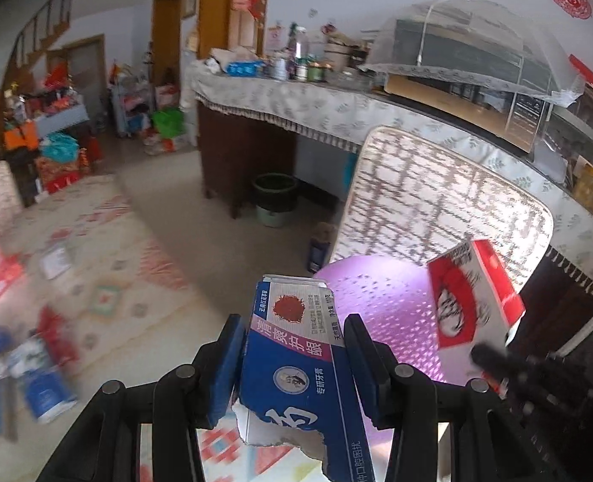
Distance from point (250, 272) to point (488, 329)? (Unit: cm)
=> About 124.1 centimetres, straight-line.
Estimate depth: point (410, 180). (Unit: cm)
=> The depth is 44.4 centimetres.
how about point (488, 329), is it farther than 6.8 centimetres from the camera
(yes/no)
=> yes
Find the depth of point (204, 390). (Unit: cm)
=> Roughly 6.5 centimetres from the viewpoint.
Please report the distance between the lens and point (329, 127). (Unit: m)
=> It's 0.869 metres away.
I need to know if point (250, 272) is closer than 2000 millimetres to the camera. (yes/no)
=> yes
